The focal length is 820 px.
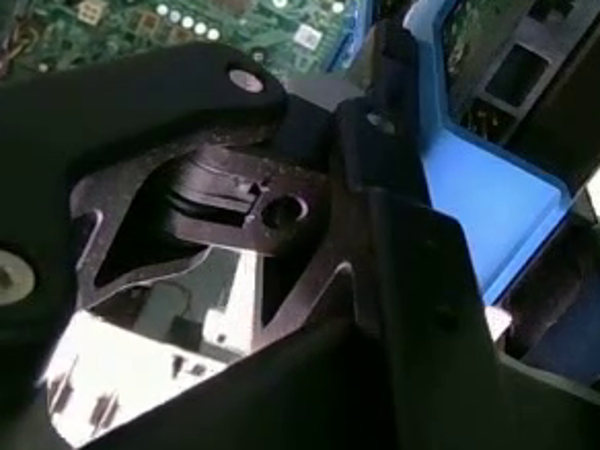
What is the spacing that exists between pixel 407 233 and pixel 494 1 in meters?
0.064

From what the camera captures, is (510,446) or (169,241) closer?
(510,446)

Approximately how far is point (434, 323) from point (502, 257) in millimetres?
57

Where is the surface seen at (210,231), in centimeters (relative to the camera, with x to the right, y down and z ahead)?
(-1.2, 0.1, 11.1)

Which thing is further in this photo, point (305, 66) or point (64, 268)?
point (305, 66)

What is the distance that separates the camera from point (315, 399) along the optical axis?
77mm

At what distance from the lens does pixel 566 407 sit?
88 mm

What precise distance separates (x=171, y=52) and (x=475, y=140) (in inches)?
1.89

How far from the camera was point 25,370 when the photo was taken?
0.071 meters

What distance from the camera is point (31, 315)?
0.228 feet

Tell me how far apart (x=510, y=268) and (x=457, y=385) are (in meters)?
0.062

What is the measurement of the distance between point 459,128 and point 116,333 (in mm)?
280

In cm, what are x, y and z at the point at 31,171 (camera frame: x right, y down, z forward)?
(-2.5, -0.5, 8.1)

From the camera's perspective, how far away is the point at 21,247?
74 mm

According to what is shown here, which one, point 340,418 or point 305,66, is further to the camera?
point 305,66

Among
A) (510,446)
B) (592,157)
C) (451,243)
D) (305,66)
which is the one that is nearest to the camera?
(510,446)

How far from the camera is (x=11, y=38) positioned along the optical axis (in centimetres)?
46.9

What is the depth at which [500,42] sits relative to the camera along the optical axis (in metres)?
0.129

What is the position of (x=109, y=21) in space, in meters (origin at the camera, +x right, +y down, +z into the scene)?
(-0.104, -0.113, 0.459)

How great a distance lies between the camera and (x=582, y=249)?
0.122 m

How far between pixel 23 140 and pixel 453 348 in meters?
0.047

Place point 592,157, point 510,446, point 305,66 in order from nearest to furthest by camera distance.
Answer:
point 510,446, point 592,157, point 305,66

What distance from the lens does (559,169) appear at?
0.132 metres
